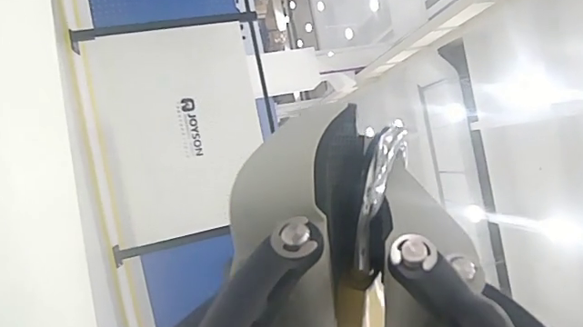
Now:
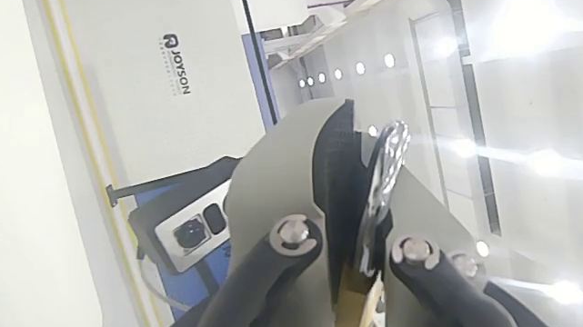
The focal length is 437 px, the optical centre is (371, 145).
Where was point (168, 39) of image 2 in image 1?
[185, 103]
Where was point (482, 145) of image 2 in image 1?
[492, 211]
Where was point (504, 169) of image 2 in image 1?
[514, 235]
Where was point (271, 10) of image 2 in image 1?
[285, 76]
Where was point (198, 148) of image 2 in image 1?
[206, 210]
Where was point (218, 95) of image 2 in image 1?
[230, 157]
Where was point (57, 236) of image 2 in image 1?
[71, 297]
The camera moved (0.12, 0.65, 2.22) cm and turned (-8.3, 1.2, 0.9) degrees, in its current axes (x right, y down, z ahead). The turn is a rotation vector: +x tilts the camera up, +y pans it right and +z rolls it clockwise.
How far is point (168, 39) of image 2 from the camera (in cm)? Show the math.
Same point in image 1: (185, 103)
Lens distortion: small
With the camera's turn undone = (185, 103) rotated by (8.3, -1.2, -0.9) degrees = (168, 40)
Disparity in y = 40 - 39 = 1 px, too small to triangulate
Depth by eye ≈ 281.4 cm
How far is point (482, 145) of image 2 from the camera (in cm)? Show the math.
Same point in image 1: (492, 211)
Lens distortion: small
With the camera's turn undone = (492, 211) rotated by (8.3, -1.2, -0.9) degrees = (481, 145)
Disparity in x = 481 - 482 = -1 px, too small to triangulate
Depth by eye ≈ 579.2 cm
